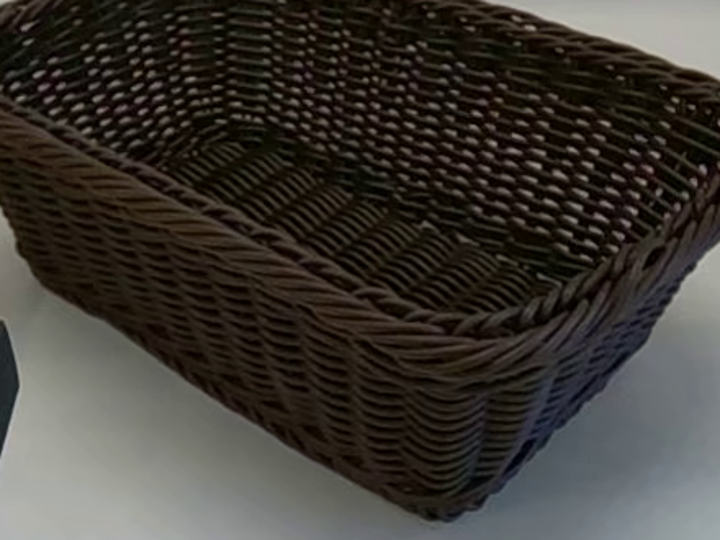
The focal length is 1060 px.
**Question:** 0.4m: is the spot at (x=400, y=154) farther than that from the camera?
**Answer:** yes

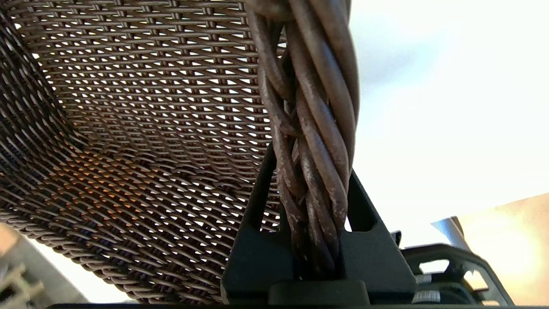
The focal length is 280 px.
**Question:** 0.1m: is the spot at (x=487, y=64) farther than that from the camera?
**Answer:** yes

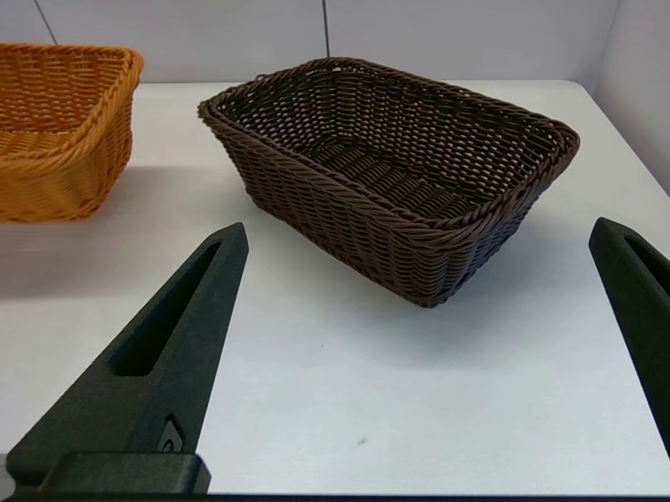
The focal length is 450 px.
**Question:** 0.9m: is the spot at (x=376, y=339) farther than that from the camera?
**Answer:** no

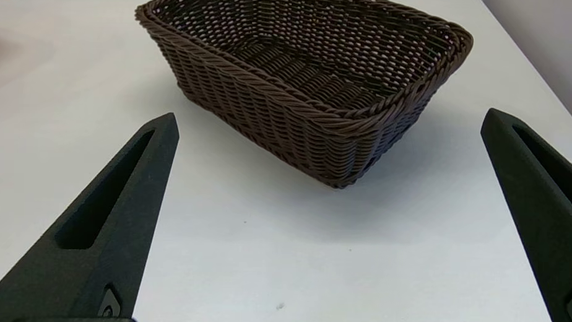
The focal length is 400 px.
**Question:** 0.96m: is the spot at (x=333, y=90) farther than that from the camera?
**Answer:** no

